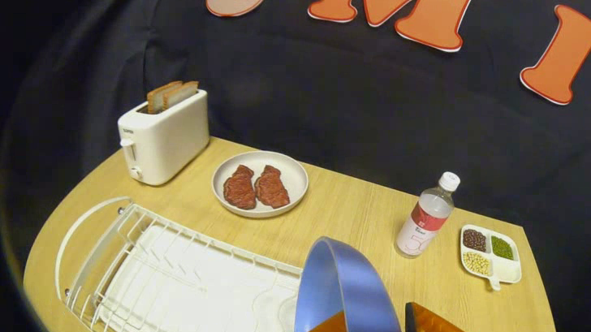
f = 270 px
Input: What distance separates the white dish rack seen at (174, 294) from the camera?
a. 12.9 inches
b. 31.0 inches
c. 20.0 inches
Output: a. 12.9 inches
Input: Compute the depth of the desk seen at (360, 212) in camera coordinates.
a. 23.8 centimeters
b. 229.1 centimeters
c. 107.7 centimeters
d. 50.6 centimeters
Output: d. 50.6 centimeters
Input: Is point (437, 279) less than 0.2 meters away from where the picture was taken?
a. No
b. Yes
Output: a. No
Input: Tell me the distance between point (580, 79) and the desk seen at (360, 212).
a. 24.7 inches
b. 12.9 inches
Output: a. 24.7 inches
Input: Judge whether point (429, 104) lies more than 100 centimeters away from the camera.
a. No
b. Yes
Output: a. No
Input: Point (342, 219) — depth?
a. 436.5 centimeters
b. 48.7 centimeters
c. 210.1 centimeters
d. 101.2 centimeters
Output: b. 48.7 centimeters
